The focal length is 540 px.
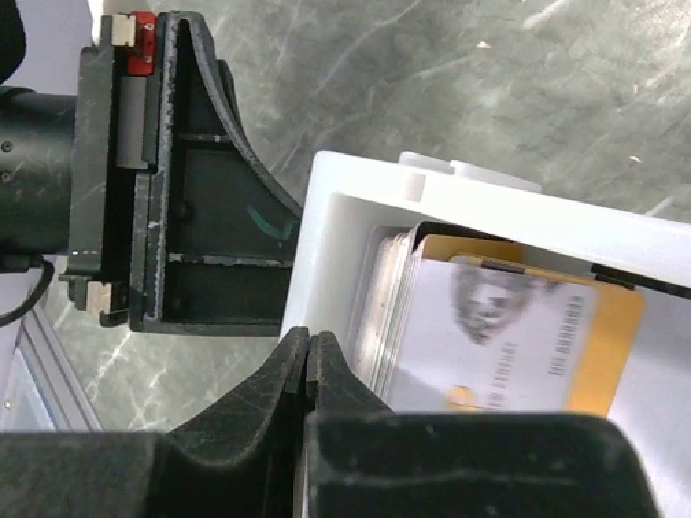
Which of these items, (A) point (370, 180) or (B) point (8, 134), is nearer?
(A) point (370, 180)

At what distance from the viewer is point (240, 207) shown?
6.99 inches

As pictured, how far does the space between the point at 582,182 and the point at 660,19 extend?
0.169 feet

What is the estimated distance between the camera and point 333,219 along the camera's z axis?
0.482 feet

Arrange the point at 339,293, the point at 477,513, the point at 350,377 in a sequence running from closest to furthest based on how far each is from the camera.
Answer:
the point at 477,513 < the point at 350,377 < the point at 339,293

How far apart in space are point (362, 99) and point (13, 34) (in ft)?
0.44

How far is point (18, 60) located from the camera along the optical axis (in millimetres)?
163

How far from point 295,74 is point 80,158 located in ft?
0.45

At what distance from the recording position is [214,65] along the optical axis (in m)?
0.18

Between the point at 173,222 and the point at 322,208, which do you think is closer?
the point at 322,208

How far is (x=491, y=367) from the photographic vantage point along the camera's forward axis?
0.433 feet

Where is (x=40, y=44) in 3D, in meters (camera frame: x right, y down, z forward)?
(-0.222, -0.156, 0.388)

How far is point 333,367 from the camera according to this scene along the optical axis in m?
0.11

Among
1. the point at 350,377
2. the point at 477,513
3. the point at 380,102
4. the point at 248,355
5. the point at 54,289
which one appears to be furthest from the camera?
the point at 54,289

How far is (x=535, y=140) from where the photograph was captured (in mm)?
188

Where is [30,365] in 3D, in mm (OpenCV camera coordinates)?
(-308, 104, 513)

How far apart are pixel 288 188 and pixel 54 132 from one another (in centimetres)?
12.2

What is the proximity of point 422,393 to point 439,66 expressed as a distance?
13.5cm

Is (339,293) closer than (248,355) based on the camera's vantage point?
Yes

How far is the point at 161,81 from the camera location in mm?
165

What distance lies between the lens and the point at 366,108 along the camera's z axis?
238mm

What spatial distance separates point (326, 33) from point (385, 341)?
0.559ft

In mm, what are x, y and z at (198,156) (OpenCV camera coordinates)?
(-48, -33, 176)
